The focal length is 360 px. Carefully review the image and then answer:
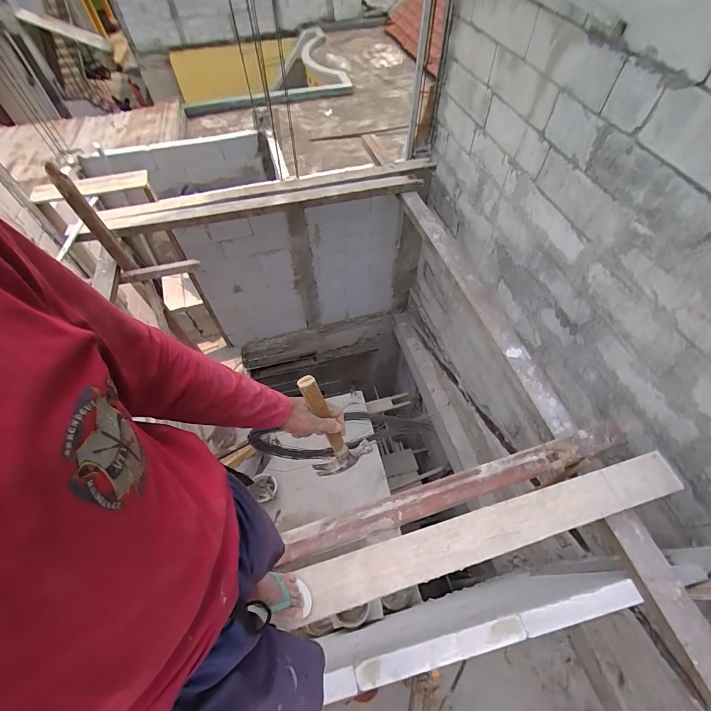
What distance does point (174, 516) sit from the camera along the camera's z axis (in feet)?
0.921

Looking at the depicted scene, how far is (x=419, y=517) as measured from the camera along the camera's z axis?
4.284ft

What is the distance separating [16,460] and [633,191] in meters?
1.894

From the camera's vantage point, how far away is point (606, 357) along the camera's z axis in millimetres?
1701

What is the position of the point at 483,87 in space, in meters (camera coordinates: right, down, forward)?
(0.739, -1.547, 2.062)

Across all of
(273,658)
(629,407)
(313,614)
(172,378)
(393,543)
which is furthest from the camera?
(629,407)

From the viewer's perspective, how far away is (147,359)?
0.391 meters

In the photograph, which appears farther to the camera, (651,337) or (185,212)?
(185,212)

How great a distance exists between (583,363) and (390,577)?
1428 mm

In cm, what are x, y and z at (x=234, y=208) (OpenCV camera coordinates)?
(-76.2, -92.8, 224.8)

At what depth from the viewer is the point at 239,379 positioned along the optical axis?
1.759 ft

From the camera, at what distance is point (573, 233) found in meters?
1.742

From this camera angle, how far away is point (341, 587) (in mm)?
1174

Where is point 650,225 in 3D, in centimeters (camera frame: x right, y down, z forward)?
(114.4, -50.6, 138.5)

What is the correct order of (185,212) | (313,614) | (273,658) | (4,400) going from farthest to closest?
(185,212) → (313,614) → (273,658) → (4,400)

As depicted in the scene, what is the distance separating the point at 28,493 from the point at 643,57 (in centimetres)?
196.4

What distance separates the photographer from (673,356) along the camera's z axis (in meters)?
1.399

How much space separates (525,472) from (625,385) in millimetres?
699

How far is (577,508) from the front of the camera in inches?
50.47

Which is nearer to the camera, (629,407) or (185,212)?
(629,407)

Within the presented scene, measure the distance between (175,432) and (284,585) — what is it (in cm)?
96.6

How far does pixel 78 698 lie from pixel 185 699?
286 mm

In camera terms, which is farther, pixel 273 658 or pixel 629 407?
pixel 629 407
